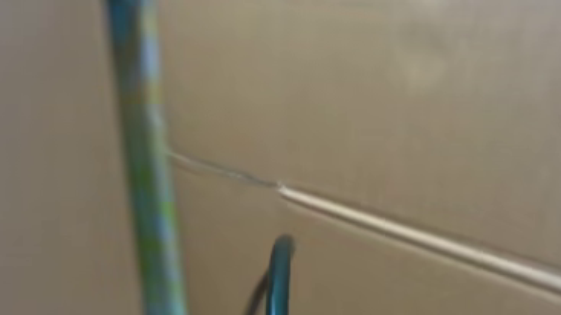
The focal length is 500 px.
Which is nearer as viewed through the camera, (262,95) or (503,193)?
(503,193)

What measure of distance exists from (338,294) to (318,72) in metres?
0.237

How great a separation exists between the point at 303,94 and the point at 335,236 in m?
0.150

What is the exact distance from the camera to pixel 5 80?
523mm

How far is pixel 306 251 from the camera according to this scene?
1.806 feet

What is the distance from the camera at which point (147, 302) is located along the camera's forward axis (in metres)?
0.726

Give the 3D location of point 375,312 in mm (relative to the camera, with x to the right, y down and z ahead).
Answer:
(98, 160, 504)

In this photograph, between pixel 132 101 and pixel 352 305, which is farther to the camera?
pixel 132 101

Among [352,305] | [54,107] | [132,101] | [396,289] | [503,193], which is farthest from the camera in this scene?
[132,101]

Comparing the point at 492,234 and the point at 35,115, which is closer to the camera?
the point at 492,234

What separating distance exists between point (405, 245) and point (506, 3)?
22.1 cm

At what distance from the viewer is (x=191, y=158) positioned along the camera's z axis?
2.159 ft

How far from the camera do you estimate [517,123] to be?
37.0 centimetres

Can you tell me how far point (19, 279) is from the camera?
57.3 cm

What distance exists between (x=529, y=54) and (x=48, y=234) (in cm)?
54.0

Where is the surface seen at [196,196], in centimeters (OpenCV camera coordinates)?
(-11.4, 5.3, 67.2)

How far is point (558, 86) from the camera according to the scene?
34.7 cm

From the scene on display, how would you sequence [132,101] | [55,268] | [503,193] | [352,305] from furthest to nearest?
[132,101] → [55,268] → [352,305] → [503,193]

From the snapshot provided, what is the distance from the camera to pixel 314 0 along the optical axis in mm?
473

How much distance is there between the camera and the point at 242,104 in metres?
0.567

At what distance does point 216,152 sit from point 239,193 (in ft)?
0.195

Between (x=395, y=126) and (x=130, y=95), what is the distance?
0.362m

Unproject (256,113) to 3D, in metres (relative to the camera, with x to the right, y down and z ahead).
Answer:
(-0.027, -0.048, 0.556)
